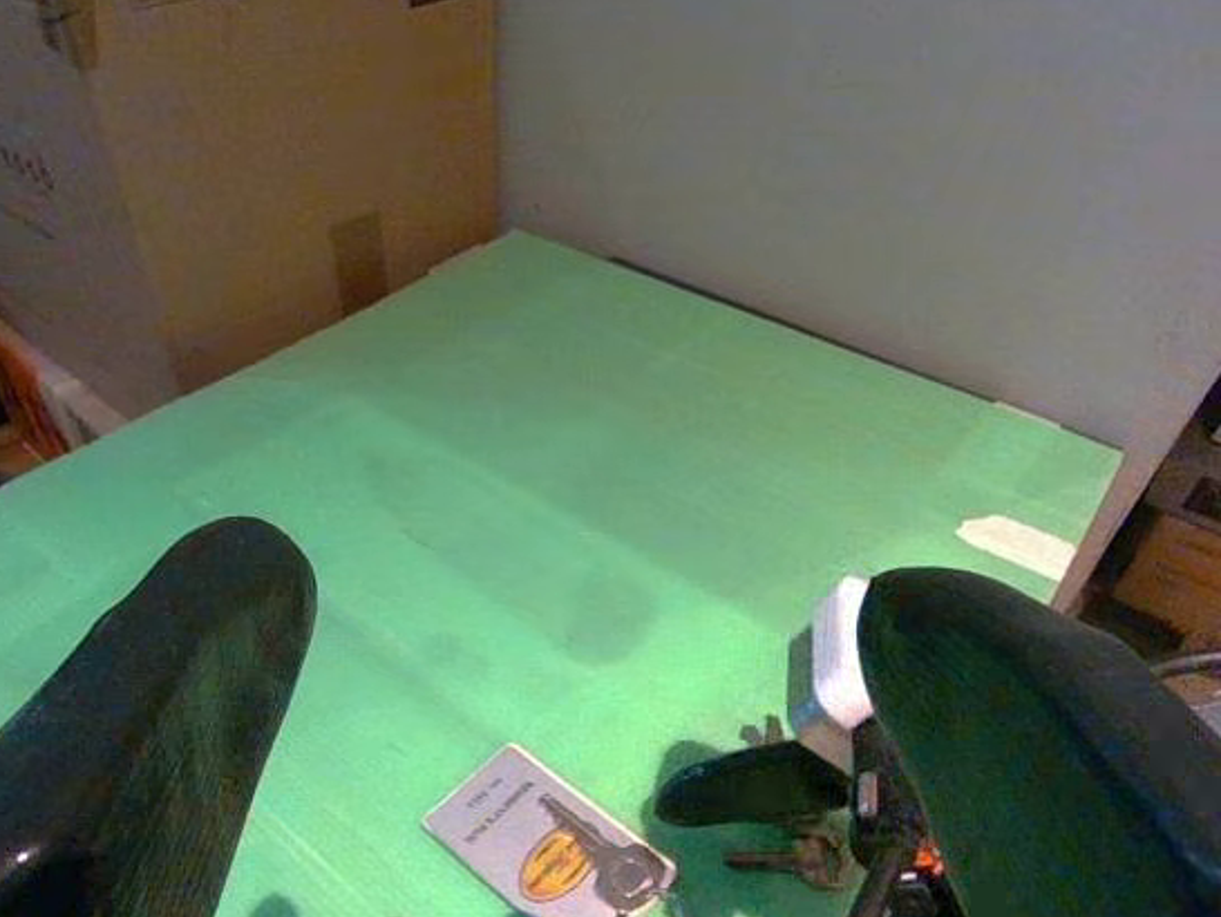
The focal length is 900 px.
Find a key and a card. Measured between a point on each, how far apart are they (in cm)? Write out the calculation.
Key: at (627, 868), depth ≈ 32.2 cm
Card: at (533, 837), depth ≈ 33.2 cm
Difference in the image plane ≈ 3.4 cm
Depth difference = 33.2 − 32.2 = 1.0 cm
Total distance = √(difference in the image plane² + depth difference²) = √(3.4² + 1.0²) = 3.5 cm
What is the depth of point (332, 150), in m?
0.599
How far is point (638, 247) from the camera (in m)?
0.692
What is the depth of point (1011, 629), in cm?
8.0
